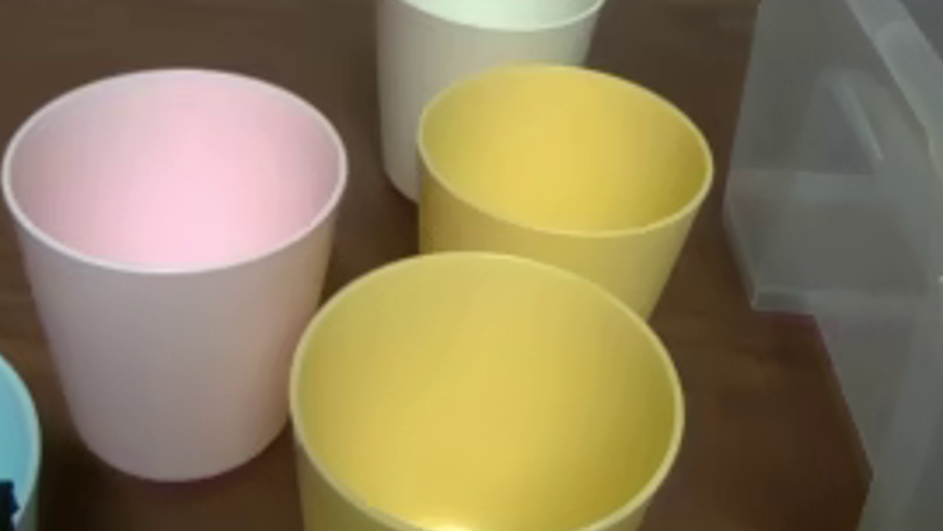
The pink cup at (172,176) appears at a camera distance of 295 mm.
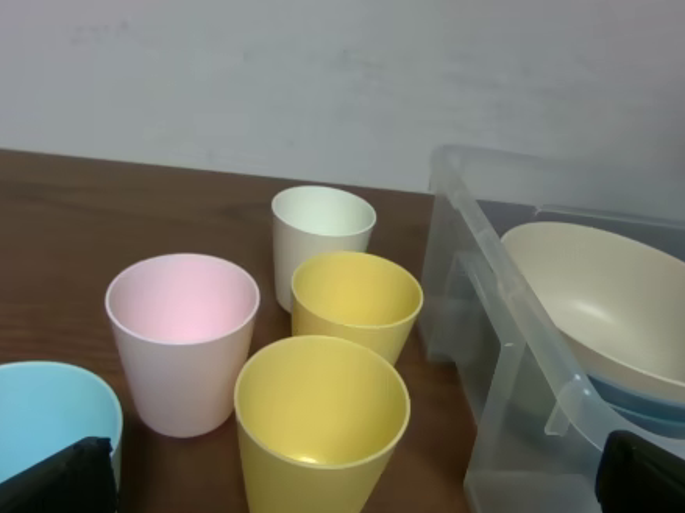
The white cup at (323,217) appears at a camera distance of 390 mm.
